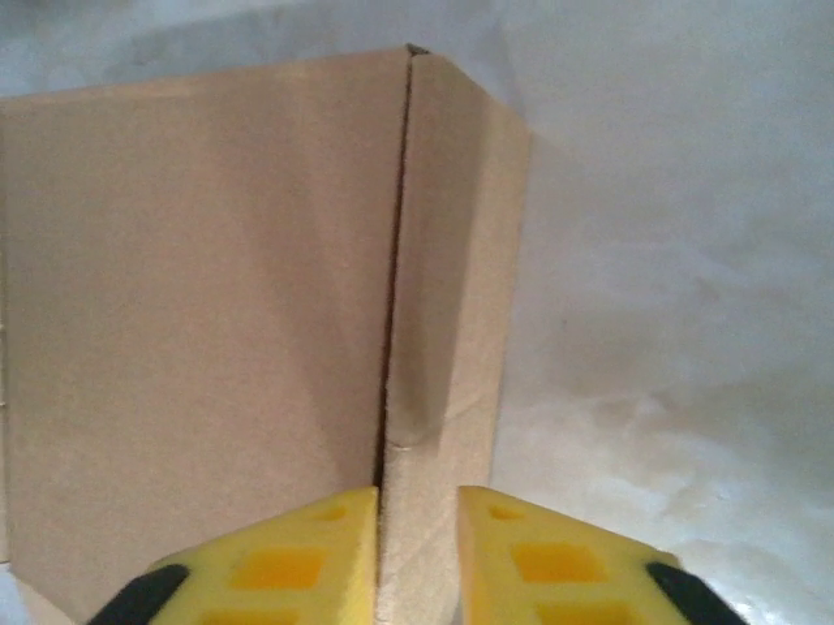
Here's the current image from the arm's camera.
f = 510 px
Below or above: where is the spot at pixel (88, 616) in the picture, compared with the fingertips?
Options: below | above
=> below
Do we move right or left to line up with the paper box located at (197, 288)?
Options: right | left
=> left
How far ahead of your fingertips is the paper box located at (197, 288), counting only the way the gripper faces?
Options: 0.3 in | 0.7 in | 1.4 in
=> 1.4 in
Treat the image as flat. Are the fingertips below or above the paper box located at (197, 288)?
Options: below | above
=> below
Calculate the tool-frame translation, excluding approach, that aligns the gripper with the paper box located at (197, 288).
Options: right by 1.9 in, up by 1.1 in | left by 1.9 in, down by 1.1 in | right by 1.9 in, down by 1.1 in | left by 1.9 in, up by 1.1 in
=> left by 1.9 in, up by 1.1 in
